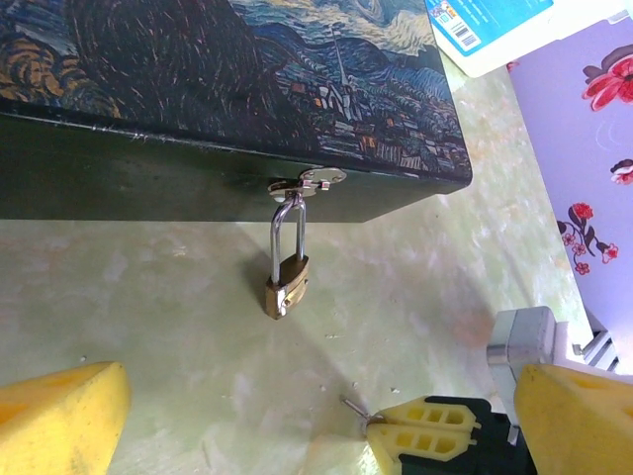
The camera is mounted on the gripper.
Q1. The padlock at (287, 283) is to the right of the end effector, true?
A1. No.

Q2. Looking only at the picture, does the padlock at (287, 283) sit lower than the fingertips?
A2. No.

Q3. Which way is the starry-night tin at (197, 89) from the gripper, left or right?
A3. Left, I think.

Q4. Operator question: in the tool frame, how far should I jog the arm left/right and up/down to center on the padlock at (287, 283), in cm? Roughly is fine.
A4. Move the gripper 2 centimetres left and 4 centimetres down.

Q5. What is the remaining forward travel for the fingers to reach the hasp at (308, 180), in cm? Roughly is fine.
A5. About 8 centimetres, forward only.

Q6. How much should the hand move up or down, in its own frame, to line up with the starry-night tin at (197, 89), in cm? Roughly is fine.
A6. It's 5 centimetres up in the gripper's frame.

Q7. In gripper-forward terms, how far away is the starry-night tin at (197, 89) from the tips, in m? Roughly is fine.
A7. 0.06 metres in the pointing direction.

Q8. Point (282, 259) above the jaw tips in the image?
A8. Yes.

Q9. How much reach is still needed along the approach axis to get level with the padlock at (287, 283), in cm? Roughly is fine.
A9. About 9 centimetres.

